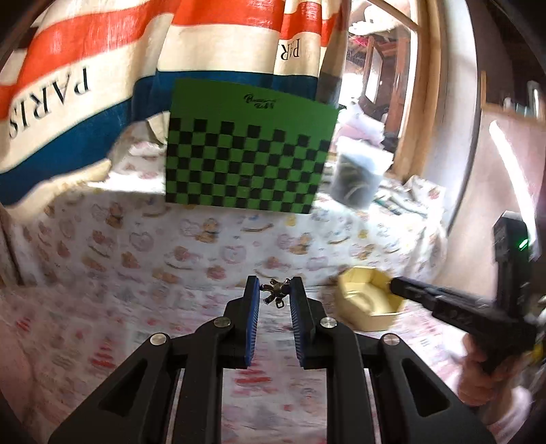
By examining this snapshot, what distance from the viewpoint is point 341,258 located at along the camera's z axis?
1.112 ft

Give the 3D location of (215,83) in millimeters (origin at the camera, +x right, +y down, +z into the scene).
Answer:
(-53, -135, 156)

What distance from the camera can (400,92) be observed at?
650 mm

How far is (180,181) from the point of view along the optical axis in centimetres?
20.0

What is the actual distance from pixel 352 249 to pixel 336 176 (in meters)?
0.12

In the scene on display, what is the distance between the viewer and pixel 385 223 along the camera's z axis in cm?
31.7

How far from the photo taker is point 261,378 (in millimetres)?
188

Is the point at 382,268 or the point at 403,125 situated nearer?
the point at 382,268

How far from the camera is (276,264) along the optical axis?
0.31 m

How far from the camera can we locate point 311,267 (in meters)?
0.33

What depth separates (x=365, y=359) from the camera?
0.06m

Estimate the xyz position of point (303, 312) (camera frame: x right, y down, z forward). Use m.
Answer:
(0.014, 0.037, 0.088)

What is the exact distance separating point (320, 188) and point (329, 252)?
12.0 centimetres

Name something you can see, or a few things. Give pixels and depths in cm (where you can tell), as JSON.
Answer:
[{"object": "small charm", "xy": [277, 290], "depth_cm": 13.3}, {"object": "cloth", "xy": [102, 341]}]

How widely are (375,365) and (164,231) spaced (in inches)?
10.16

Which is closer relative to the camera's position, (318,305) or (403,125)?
(318,305)

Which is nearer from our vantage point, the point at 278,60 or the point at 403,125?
the point at 278,60

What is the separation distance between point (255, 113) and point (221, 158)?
0.06 m
